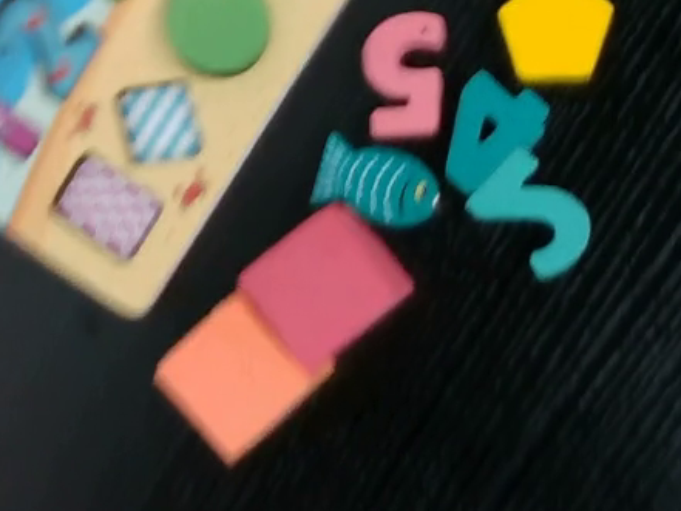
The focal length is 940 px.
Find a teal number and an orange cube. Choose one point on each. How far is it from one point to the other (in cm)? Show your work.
Teal number: pixel (513, 175), depth ~ 30.2 cm
Orange cube: pixel (237, 375), depth ~ 29.9 cm
Offset across the image ~ 10.9 cm
Depth offset = 30.2 - 29.9 = 0.3 cm
Total distance = sqrt(offset across the image**2 + depth offset**2) = sqrt(10.9**2 + 0.3**2) = 10.9 cm
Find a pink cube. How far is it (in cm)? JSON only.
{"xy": [325, 284], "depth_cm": 29.6}
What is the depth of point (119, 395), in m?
0.339
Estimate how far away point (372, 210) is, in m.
0.315
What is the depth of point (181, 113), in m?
0.339
